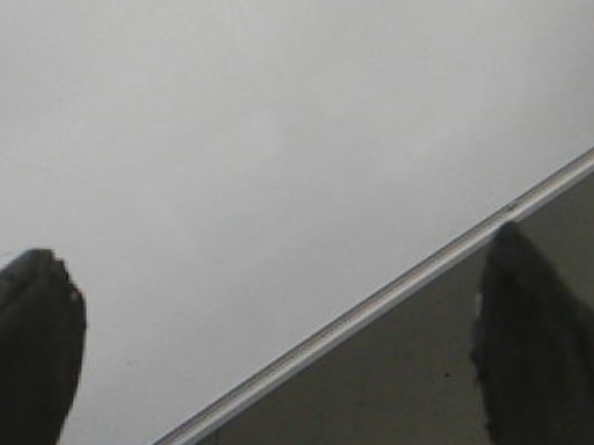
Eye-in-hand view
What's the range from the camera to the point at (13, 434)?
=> The point at (13, 434) appears at a camera distance of 98mm.
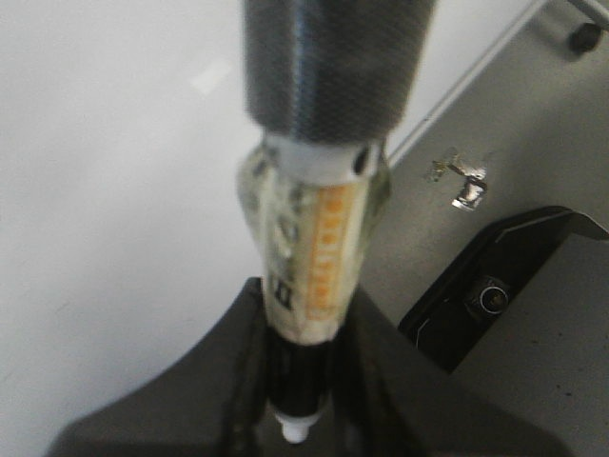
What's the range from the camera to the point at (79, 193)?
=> The point at (79, 193) appears at a camera distance of 235mm.
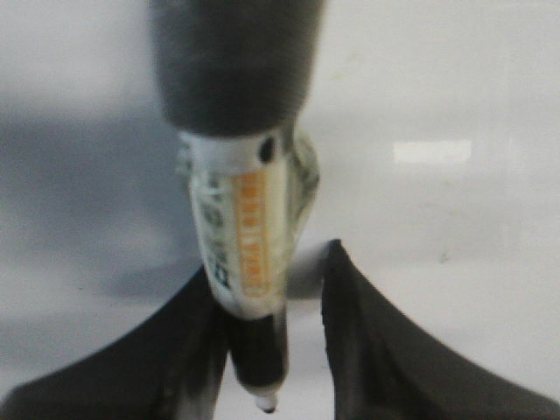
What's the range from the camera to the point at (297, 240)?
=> The point at (297, 240) appears at a camera distance of 116mm.
